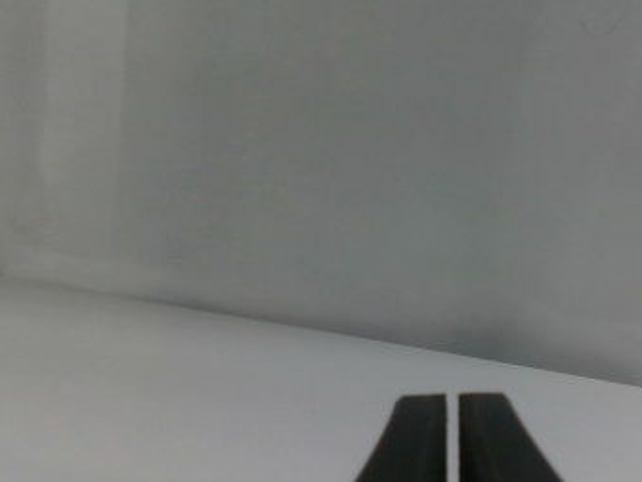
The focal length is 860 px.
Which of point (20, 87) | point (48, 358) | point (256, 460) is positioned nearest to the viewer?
point (256, 460)

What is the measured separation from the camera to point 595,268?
59.6 cm

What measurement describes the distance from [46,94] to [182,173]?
103 mm

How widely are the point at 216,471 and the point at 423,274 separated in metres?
0.22

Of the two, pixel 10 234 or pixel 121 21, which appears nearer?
pixel 121 21

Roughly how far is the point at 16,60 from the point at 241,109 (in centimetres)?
15.4

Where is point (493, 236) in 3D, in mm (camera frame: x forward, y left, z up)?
(598, -121, 3)

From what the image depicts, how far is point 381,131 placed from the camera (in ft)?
1.91

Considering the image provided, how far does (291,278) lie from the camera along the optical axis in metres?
0.63

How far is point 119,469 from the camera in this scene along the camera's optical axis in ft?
1.52

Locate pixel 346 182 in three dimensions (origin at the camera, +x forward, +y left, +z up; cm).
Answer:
(60.0, -1.8, 4.0)

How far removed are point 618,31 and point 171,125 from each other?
0.997 ft

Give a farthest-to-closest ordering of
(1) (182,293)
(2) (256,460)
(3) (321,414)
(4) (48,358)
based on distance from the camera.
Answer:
(1) (182,293)
(4) (48,358)
(3) (321,414)
(2) (256,460)

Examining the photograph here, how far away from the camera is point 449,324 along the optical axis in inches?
24.74

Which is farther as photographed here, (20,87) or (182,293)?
(182,293)

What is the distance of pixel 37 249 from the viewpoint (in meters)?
0.66

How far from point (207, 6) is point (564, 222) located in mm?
280

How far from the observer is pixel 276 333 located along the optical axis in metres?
0.62

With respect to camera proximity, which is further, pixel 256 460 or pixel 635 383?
pixel 635 383

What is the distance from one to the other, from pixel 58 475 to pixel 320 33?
0.30 meters

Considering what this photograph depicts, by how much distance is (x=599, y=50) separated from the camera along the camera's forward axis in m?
0.54

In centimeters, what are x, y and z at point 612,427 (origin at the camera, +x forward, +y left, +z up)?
(54.0, -18.6, -12.0)

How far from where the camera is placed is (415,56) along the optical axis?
0.56 metres
